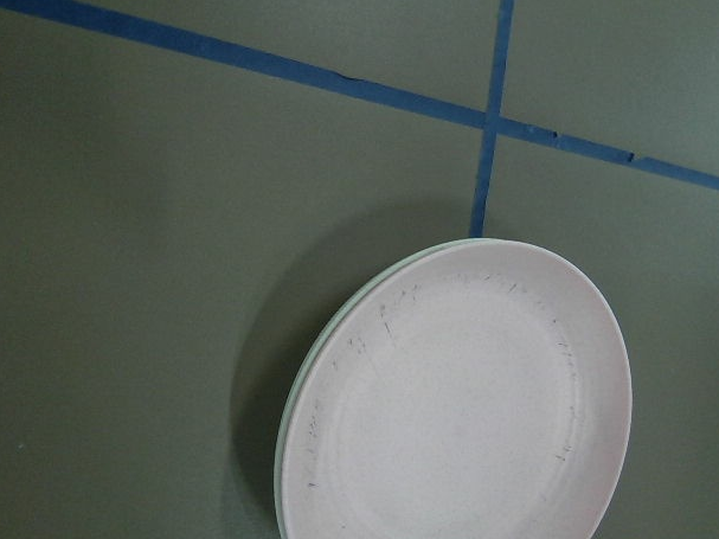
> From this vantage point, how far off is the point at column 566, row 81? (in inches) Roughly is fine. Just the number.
13
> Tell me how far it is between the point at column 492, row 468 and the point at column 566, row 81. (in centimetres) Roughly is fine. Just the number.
24
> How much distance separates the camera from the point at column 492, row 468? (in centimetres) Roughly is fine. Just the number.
33
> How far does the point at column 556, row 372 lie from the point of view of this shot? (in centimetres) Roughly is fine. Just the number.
34
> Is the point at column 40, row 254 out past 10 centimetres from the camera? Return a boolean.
true
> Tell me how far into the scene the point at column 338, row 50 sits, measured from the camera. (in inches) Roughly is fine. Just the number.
11
